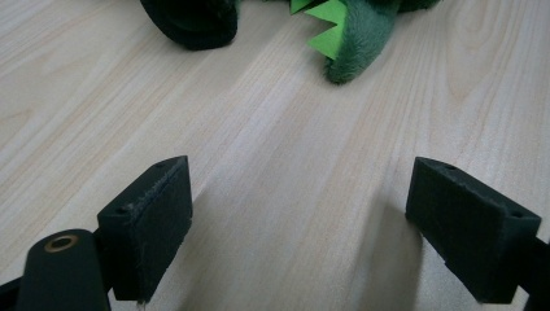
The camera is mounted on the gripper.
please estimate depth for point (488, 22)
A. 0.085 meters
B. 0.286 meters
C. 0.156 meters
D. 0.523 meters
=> C
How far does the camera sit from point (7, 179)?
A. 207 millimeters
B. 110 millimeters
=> B
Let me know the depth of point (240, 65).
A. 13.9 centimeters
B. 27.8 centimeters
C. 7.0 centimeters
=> A
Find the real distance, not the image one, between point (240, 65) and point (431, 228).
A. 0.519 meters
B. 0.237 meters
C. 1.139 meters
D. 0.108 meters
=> D
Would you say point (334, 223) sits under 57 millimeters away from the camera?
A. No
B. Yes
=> A
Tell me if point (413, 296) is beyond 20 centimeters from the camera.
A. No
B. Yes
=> A
